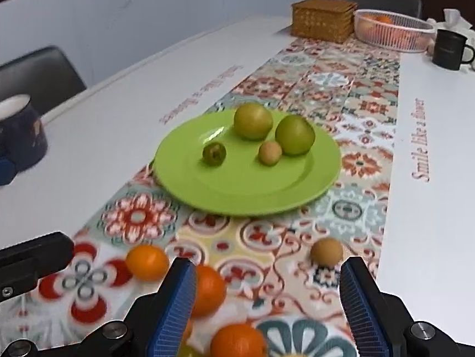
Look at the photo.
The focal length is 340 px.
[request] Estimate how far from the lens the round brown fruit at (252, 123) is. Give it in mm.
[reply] The range from the camera to the round brown fruit at (252, 123) is 424 mm.
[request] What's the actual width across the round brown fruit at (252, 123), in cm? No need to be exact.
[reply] Width-wise, the round brown fruit at (252, 123) comes in at 5 cm.
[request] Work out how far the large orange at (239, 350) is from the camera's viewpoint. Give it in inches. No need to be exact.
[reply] From where the picture was taken, the large orange at (239, 350) is about 8 in away.
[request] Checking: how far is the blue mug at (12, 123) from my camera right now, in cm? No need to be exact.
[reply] Looking through the camera, the blue mug at (12, 123) is about 35 cm away.
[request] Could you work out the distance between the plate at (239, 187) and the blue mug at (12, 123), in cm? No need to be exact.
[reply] The direct distance between the plate at (239, 187) and the blue mug at (12, 123) works out to 32 cm.
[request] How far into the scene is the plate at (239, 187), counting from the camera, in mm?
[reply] The estimated depth of the plate at (239, 187) from the camera is 372 mm.
